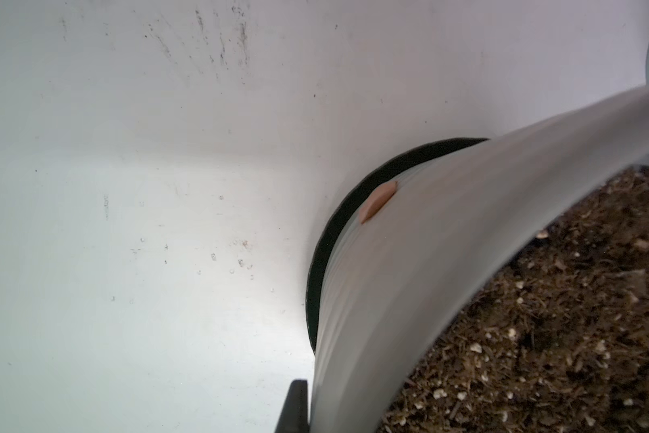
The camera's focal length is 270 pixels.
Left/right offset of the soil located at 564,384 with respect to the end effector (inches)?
Maybe 4.4 inches to the right.
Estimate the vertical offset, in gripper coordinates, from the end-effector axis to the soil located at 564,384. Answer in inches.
It's 1.0 inches down in the gripper's frame.
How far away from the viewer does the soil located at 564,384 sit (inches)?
The depth is 5.0 inches.
